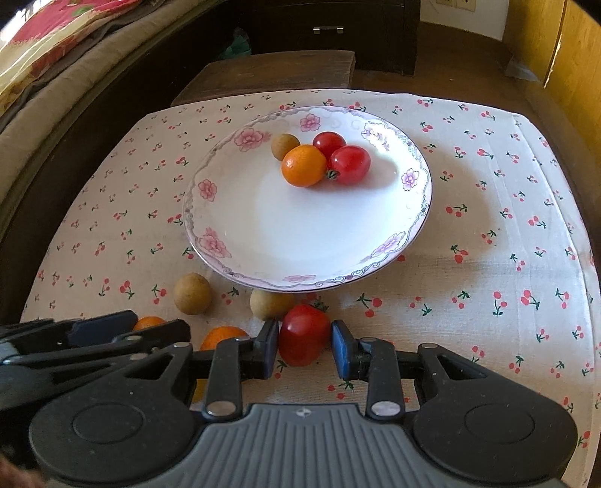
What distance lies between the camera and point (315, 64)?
348 mm

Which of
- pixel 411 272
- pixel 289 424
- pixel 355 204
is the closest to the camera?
pixel 289 424

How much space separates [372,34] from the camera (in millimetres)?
616

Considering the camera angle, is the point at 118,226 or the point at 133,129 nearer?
the point at 118,226

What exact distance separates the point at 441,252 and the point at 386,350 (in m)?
0.126

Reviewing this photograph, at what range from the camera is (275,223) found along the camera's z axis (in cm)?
21.1

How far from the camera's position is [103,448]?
0.036 metres

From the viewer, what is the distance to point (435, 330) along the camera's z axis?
0.163 m

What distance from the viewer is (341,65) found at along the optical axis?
1.111 ft

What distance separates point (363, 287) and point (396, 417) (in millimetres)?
131

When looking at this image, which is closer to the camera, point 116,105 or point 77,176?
point 77,176

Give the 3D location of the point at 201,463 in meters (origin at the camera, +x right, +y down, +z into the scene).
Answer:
(-0.019, 0.037, 0.039)

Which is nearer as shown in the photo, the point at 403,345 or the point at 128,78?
the point at 403,345

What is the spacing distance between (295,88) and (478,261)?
302 mm

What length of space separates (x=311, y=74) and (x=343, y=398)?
1.292 ft

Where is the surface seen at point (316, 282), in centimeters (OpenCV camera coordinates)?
(0.8, 1.1, 15.6)

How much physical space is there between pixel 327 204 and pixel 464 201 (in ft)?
0.383

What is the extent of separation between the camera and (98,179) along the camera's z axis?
29.2cm

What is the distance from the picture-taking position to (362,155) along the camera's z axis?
7.89 inches

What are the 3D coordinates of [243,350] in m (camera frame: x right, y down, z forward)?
(-0.022, 0.032, 0.097)

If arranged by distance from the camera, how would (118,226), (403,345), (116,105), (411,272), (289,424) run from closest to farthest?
1. (289,424)
2. (403,345)
3. (411,272)
4. (118,226)
5. (116,105)

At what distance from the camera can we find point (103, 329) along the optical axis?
0.460ft

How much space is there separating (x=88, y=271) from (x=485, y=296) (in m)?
0.347
